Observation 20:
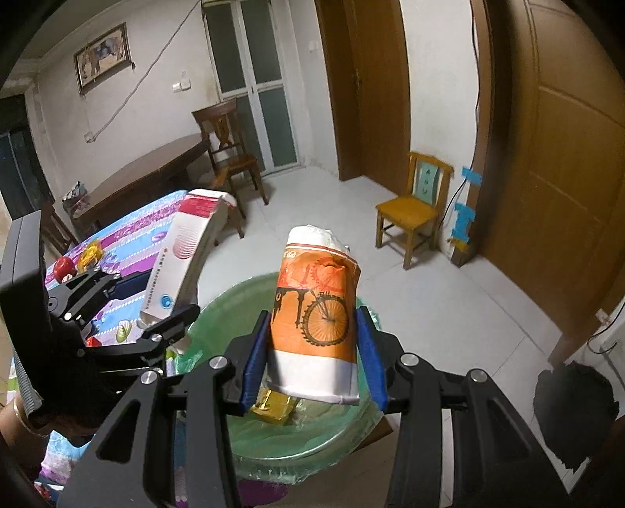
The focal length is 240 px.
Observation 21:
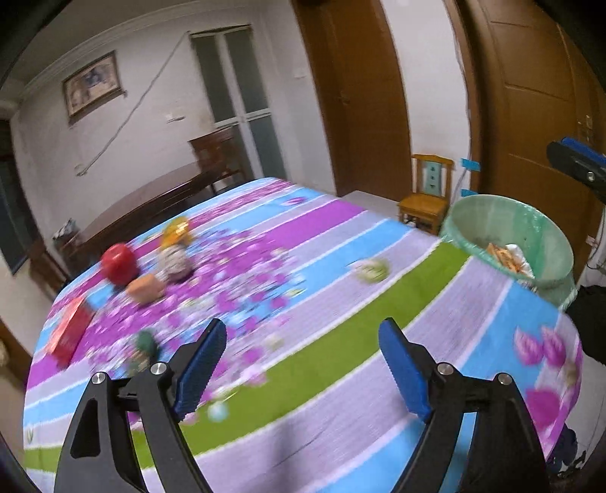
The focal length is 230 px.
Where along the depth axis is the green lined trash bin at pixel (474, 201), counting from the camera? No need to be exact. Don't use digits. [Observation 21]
three hundred thirty-five millimetres
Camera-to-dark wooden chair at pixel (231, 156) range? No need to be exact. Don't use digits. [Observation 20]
two thousand seventy-six millimetres
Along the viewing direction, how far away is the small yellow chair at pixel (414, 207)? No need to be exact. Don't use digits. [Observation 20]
one thousand one hundred seventy-two millimetres
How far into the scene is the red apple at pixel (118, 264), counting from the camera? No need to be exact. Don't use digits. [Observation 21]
three hundred seventeen millimetres
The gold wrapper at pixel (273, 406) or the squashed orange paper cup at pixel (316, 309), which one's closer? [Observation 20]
the squashed orange paper cup
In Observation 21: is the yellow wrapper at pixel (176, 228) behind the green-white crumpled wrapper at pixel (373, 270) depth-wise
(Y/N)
Y
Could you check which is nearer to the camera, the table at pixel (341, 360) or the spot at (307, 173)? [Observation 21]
the table at pixel (341, 360)
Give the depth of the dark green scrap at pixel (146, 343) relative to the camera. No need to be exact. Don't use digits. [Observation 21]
one hundred ninety-one millimetres
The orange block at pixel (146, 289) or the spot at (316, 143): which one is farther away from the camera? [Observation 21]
the spot at (316, 143)
